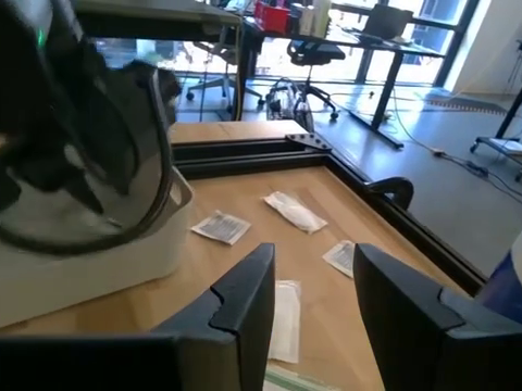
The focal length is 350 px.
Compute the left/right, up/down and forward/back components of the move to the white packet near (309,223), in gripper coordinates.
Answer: Right 19 millimetres, down 136 millimetres, forward 313 millimetres.
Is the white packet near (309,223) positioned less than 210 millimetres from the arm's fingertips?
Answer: No.
